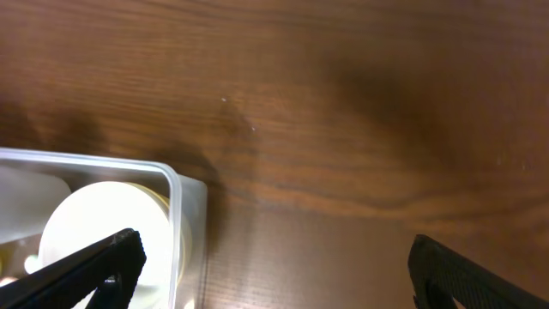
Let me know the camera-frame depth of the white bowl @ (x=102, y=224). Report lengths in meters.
0.228 meters
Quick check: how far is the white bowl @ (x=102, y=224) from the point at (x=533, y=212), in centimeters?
38.1 centimeters
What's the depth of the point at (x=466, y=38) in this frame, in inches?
10.9 inches
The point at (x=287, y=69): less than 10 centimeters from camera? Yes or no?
no
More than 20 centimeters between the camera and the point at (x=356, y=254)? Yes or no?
yes
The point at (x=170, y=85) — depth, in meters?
0.309 meters
